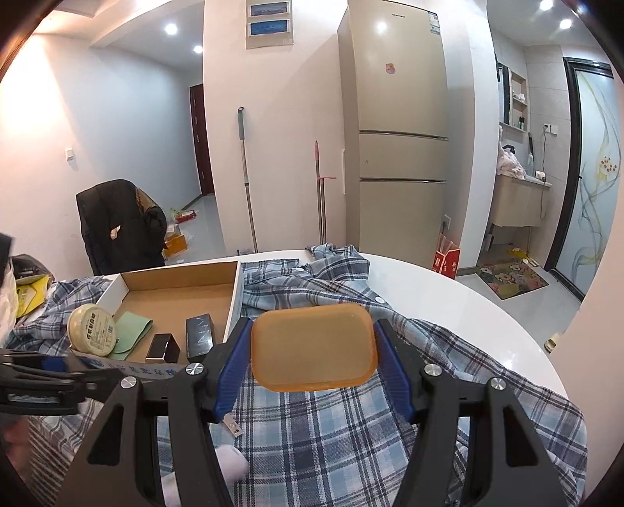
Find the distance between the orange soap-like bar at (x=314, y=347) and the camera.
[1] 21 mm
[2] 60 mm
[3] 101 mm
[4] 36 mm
[3] 101 mm
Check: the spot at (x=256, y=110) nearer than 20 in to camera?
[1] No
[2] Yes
[1] No
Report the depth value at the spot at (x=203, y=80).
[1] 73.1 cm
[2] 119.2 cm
[2] 119.2 cm
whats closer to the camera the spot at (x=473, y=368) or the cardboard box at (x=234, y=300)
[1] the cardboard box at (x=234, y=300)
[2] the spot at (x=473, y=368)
[2] the spot at (x=473, y=368)
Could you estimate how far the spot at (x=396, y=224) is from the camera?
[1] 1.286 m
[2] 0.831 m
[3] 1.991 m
[1] 1.286 m
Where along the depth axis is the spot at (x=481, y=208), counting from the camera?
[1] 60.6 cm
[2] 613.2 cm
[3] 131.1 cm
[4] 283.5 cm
[3] 131.1 cm
